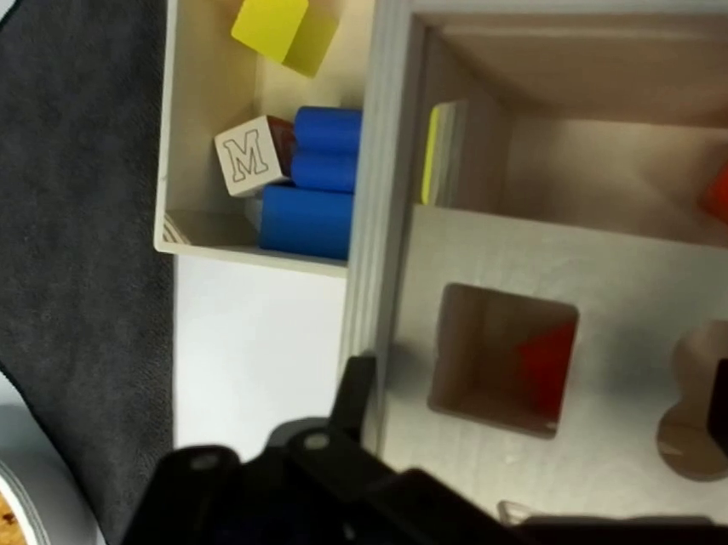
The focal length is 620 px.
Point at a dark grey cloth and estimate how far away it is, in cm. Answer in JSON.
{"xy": [49, 262], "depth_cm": 36.9}
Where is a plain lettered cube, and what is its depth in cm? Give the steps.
Pixel: (254, 145)
Edges: (249, 122), (267, 184)
Size in pixels = sqrt((267 - 249)^2 + (184 - 122)^2) = 65 px
Actual size ≈ 3.0 cm
Depth = focal length * actual size / size in pixels = 620 * 3.0 / 65 = 28.6 cm
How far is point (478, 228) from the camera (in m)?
0.16
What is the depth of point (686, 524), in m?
0.10
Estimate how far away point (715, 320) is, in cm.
14.3
